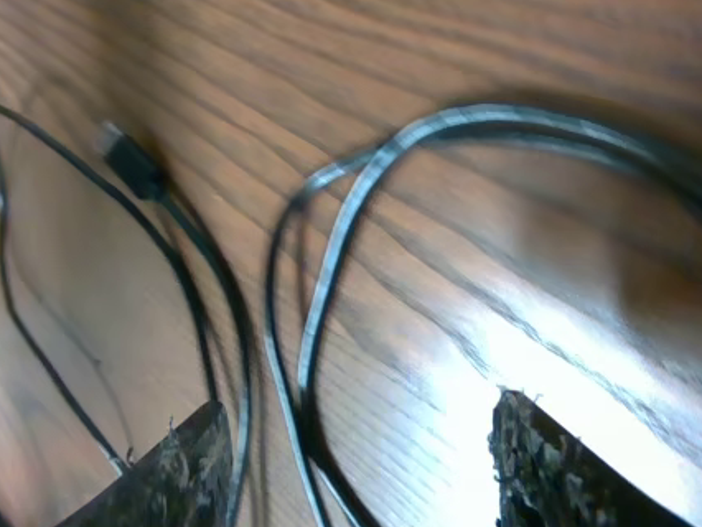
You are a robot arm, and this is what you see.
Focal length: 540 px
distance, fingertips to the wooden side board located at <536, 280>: 5.9 centimeters
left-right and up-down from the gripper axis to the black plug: Left 8.8 centimeters, up 1.7 centimeters
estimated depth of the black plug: 21.4 centimeters
